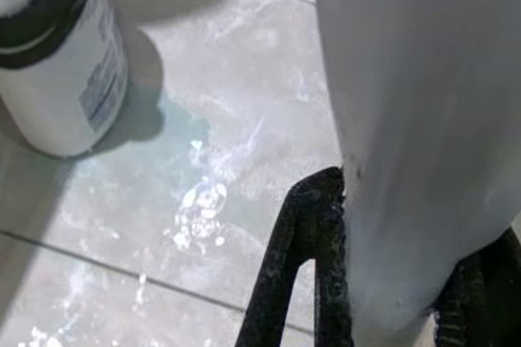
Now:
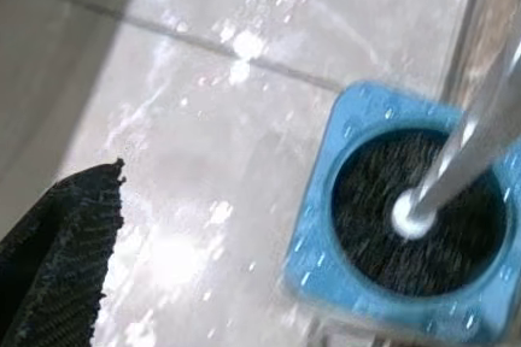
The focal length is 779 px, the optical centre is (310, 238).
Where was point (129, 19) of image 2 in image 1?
[47, 246]
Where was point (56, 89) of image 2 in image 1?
out of view
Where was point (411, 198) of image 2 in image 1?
out of view
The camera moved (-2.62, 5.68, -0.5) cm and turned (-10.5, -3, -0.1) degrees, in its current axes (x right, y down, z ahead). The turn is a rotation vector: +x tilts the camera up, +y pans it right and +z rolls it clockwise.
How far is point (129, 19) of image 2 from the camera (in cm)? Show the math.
Same point in image 1: (47, 246)
Lens distortion: small
Without the rotation = (47, 246) rotated by (10.5, 3, 0.1) degrees = (88, 102)
Shift in y = 102 − 19 = 83 px
Pixels from centre = 102 − 238 = -136 px
Depth = (focal length × move down − pixels from centre × move ahead) ÷ shift = (779 × 5.68 − (-136) × (-0.5)) ÷ 83 = (4424.72 − 68) ÷ 83 = 4356.72 ÷ 83 = 52.5 cm
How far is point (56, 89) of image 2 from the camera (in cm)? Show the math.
Same point in image 1: out of view, so can't triangulate
Estimated depth ≈ 50.8 cm
